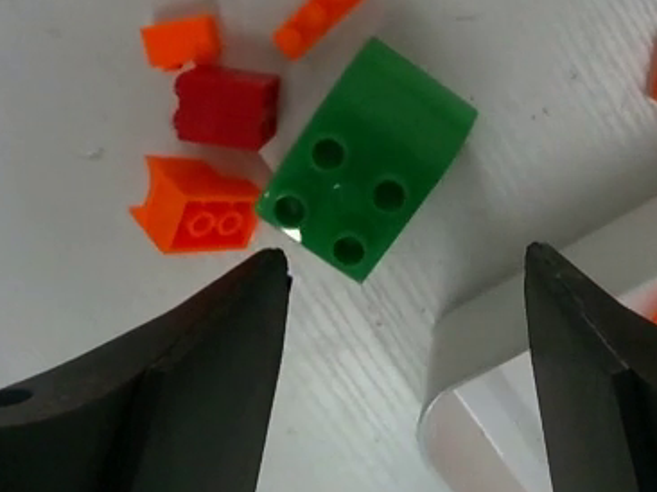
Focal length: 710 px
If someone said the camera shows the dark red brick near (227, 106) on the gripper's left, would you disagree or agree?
agree

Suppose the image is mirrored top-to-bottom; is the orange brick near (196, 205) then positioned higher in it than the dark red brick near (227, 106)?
yes

